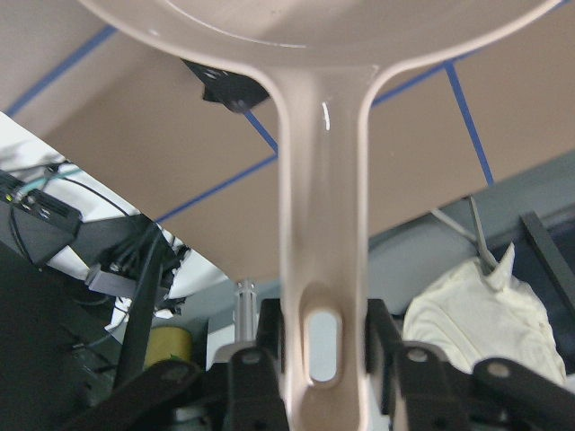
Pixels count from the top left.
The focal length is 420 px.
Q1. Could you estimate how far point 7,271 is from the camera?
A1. 57.0 cm

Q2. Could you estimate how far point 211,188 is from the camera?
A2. 60.4 cm

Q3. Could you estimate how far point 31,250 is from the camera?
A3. 73.3 cm

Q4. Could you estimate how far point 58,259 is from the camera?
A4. 80.1 cm

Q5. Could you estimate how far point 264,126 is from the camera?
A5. 53.5 cm

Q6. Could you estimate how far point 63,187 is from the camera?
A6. 67.2 cm

